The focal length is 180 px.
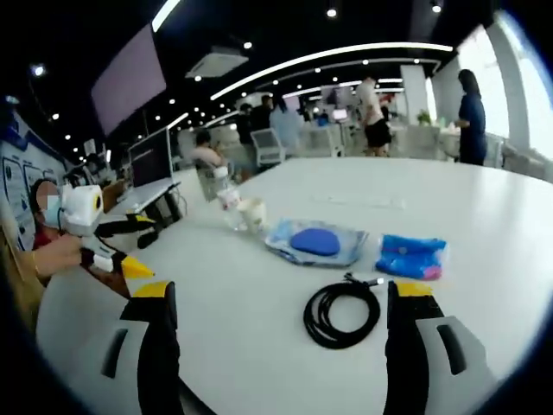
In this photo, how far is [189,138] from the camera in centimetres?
465.9

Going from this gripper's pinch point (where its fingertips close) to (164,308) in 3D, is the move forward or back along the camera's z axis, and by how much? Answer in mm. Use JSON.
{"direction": "back", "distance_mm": 66}

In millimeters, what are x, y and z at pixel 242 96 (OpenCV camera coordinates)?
(-1118, -3207, 4699)

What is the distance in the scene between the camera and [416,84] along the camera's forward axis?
319.0cm

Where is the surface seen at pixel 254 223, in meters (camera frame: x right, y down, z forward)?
(-0.062, 0.046, 0.439)

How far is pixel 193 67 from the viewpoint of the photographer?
2303 mm

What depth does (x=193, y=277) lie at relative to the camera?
350 millimetres

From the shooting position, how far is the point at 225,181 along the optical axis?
462mm

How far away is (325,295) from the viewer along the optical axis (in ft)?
0.81

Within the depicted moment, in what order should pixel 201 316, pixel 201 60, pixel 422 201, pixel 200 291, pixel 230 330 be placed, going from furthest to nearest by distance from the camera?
pixel 201 60 → pixel 422 201 → pixel 200 291 → pixel 201 316 → pixel 230 330

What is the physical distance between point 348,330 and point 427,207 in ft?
1.33

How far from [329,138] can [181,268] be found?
8.397 feet

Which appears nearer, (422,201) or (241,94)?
(422,201)

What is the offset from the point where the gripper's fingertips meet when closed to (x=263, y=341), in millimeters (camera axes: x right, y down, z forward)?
(-33, 135, 73)

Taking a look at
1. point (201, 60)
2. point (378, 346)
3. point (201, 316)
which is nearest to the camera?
point (378, 346)

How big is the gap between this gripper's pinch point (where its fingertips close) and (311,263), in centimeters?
21.1

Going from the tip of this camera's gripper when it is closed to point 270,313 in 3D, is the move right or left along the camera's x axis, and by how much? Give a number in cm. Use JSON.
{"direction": "left", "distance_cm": 2.5}

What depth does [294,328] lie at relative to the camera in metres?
0.21

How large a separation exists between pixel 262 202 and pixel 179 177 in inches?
72.65

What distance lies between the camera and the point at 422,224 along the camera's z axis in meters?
0.34

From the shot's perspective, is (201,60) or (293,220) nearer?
(293,220)

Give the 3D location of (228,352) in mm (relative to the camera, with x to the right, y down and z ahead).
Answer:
(-72, 207, 187)

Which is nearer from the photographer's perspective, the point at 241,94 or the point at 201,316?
the point at 201,316

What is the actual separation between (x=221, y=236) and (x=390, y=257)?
0.42 metres

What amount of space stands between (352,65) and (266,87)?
8.863 ft

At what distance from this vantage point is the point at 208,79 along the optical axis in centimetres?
332.9

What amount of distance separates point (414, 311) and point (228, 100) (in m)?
5.80
